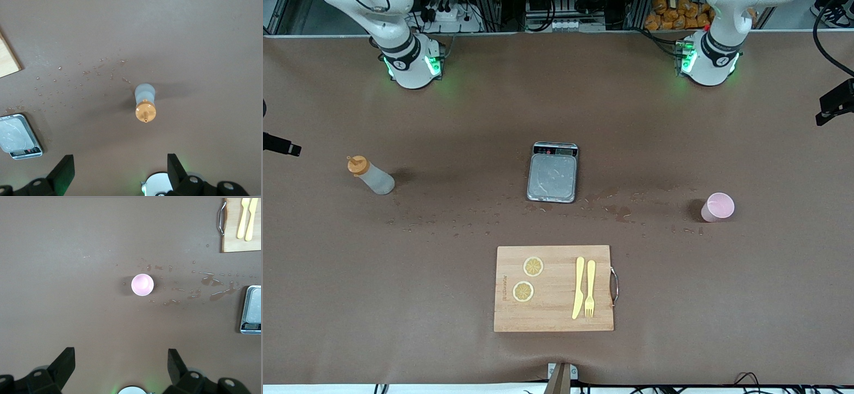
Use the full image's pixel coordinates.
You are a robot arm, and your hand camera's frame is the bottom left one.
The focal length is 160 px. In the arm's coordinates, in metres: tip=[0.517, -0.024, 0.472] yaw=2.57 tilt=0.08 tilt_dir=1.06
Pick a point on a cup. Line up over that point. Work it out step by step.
Cup: pixel (142, 284)
Going straight down, the gripper lands at: (128, 293)
Offset right in the image ≈ 0.053 m
Offset up in the image ≈ 0.039 m
Image right, in the arm's axes = (cos(yaw), sin(yaw)) = (cos(2.57), sin(2.57)) = (-0.841, 0.541)
Image up, in the arm's axes = (-sin(yaw), cos(yaw)) = (-0.541, -0.841)
Move = offset right * image right + offset up * image up = 0.053 * (-0.841, 0.541) + 0.039 * (-0.541, -0.841) = (-0.066, -0.004) m
Goal = tip + move = (0.517, -0.024) + (-0.066, -0.004) = (0.451, -0.028) m
Distance to move = sqrt((-0.066)^2 + (-0.004)^2) = 0.066 m
Lined up to begin with (within 0.02 m)? 0.066 >= 0.02, so no
